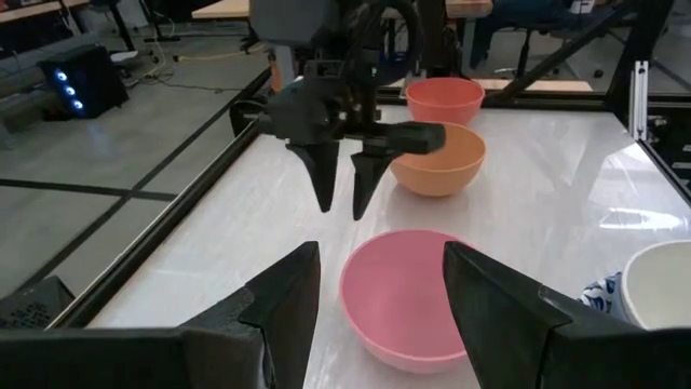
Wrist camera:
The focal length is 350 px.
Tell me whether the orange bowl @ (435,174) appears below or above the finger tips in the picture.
above
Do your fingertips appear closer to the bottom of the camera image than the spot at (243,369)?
no
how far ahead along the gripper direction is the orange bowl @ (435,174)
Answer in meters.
0.366
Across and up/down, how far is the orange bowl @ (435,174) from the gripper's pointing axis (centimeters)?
right: 10.7 / down: 7.9
